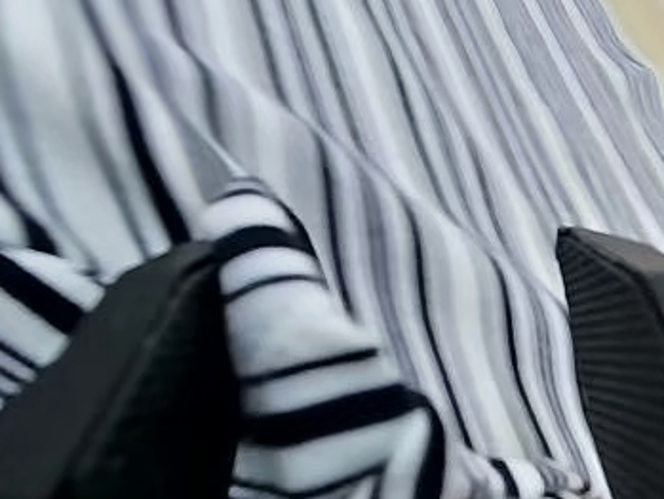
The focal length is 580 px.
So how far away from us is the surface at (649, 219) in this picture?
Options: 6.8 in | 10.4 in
10.4 in
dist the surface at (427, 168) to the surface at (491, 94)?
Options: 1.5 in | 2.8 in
2.8 in
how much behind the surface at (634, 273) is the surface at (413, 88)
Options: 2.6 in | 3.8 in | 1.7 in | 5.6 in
5.6 in
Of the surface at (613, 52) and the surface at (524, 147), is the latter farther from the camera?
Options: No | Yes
No
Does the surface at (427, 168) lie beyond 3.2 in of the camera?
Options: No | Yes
Yes
